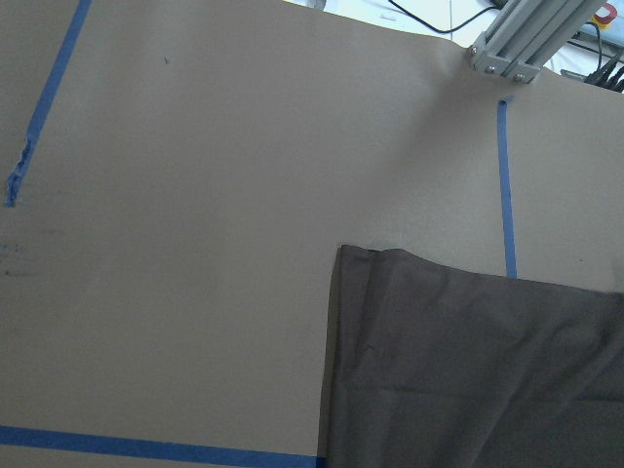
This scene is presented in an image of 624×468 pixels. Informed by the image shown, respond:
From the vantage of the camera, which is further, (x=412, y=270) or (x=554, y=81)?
(x=554, y=81)

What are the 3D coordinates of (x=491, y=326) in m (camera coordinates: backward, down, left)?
(-0.369, 0.073, -0.146)

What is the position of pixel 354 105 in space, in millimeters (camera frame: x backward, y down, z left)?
(-418, -121, -39)

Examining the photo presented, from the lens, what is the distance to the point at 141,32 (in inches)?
15.46

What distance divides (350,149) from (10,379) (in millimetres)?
301

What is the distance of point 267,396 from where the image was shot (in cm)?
31.2

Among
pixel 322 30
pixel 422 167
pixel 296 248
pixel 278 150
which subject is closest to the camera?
pixel 296 248

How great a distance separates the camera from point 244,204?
359 mm

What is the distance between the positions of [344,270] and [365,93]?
0.581 ft

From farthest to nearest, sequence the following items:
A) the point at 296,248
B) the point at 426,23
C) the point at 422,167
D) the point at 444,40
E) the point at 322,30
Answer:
the point at 426,23
the point at 444,40
the point at 322,30
the point at 422,167
the point at 296,248

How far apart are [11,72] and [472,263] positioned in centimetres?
40.4

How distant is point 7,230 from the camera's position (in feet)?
1.024

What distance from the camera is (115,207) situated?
0.335 m

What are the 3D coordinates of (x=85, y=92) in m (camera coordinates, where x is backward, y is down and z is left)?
(-0.361, -0.115, 0.181)

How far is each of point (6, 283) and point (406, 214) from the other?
302mm

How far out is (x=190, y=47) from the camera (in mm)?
399

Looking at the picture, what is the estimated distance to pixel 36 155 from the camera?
1.098ft

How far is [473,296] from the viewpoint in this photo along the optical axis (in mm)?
376

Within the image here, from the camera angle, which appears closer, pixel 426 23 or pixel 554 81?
pixel 554 81

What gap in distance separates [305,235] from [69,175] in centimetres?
18.2

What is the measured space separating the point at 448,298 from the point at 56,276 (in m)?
0.293

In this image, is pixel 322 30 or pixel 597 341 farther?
pixel 322 30

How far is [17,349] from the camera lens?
11.35 inches
